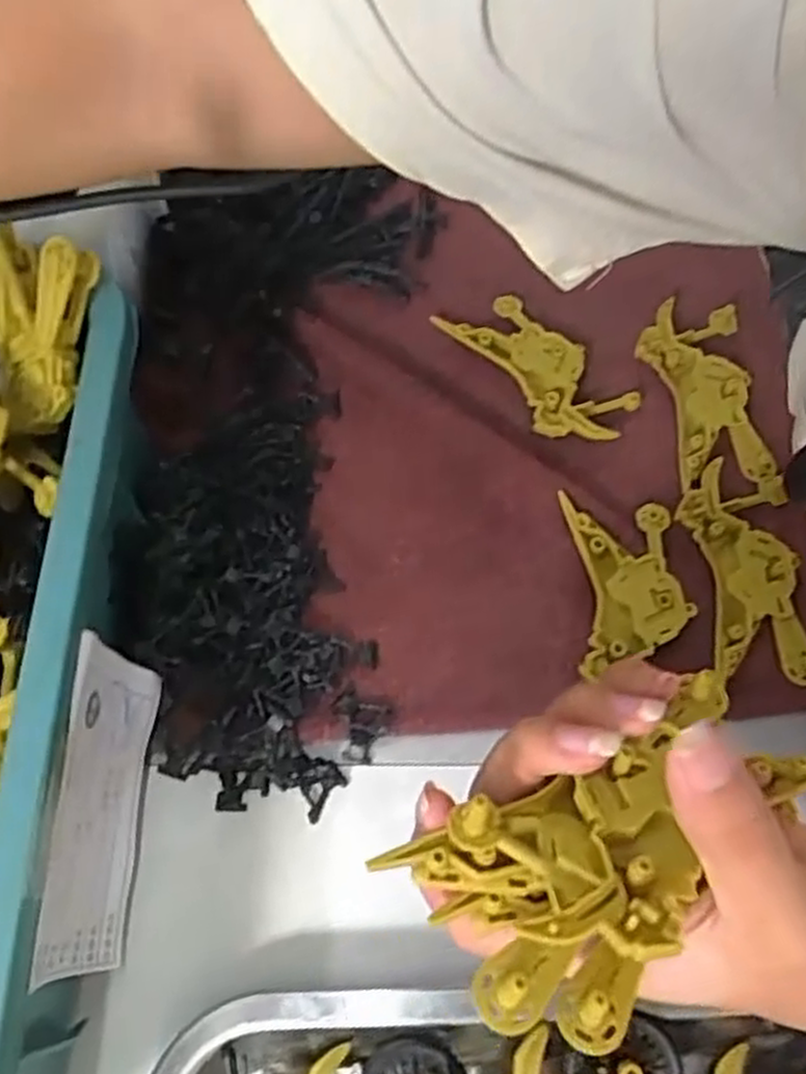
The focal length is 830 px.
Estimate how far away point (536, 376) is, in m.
0.405
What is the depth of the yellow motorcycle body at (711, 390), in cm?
40.2
